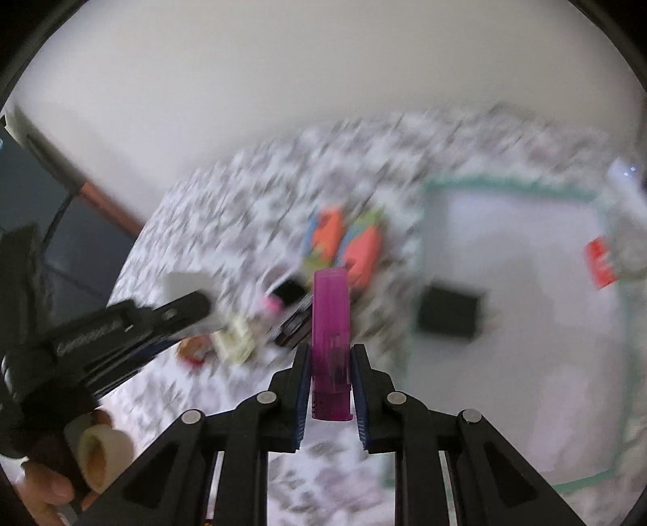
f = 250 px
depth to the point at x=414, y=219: 26 cm.
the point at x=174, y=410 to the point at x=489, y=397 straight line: 38 cm.
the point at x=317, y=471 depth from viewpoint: 18 cm.
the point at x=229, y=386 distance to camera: 26 cm.
